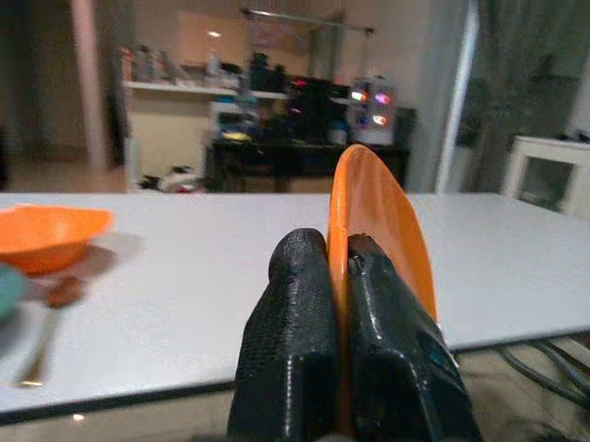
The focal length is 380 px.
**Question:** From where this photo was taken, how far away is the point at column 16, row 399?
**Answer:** Maybe 30.7 centimetres.

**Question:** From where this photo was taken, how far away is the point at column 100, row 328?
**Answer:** Maybe 40.1 centimetres.

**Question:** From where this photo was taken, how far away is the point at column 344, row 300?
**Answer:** Maybe 7.1 centimetres.

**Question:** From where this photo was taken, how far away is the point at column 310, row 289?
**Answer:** Maybe 6.8 centimetres.

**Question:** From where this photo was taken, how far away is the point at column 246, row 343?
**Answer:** Maybe 6.6 centimetres.

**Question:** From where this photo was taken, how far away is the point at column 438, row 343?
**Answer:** Maybe 6.4 centimetres.

